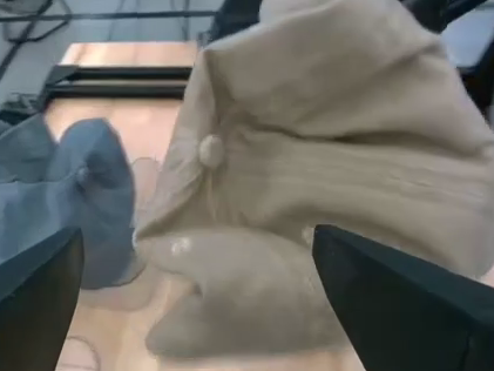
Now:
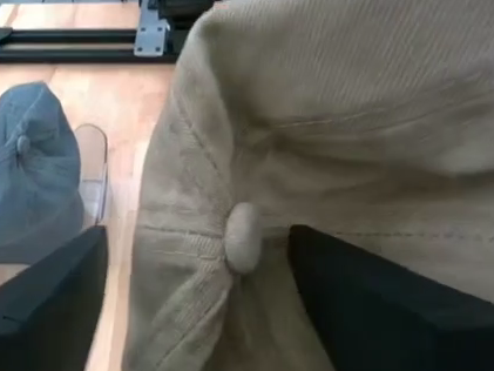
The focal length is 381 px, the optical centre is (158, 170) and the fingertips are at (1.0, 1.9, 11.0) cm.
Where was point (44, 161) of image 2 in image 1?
[101, 192]
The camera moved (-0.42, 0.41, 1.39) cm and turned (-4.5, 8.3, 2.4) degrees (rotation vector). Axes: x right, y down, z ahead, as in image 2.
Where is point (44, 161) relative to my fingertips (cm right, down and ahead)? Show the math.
Same point in image 1: (101, 192)
Lens distortion: small
Corrected for the turn = (101, 192) rotated by (4.5, -8.3, -2.4) degrees = (43, 166)
Shift in y = 166 - 161 = 5 px, too small to triangulate
Depth ~ 33.7 cm
Right of the camera = (x - centre x) * depth / focal length = (44 - 158) * 33.7 / 381 = -10.1 cm
Down from the camera = (y - centre y) * depth / focal length = (161 - 170) * 33.7 / 381 = -0.8 cm
From the fingertips = (right, down, depth) - fingertips = (-10.1, -0.8, 33.7) - (1.0, 1.9, 11.0) = (-11.1, -2.7, 22.7) cm
Between the fingers? no
